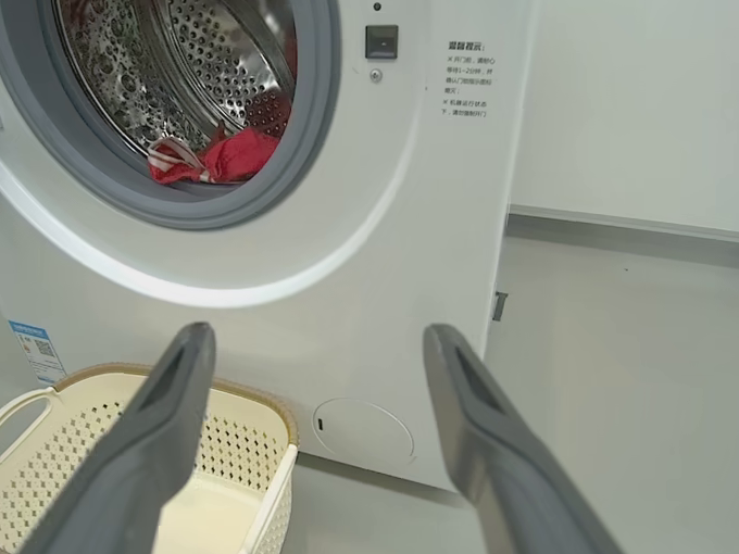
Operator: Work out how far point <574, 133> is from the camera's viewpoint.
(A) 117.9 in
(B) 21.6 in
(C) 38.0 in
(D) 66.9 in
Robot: (C) 38.0 in
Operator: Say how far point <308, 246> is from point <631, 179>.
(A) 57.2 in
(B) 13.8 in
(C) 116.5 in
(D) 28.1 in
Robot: (D) 28.1 in
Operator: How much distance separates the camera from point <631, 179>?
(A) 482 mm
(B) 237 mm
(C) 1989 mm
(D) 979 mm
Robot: (D) 979 mm
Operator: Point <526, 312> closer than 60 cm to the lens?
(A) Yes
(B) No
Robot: (B) No
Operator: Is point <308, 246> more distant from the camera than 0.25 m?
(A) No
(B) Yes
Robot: (B) Yes
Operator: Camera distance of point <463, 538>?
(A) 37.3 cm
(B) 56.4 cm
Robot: (B) 56.4 cm
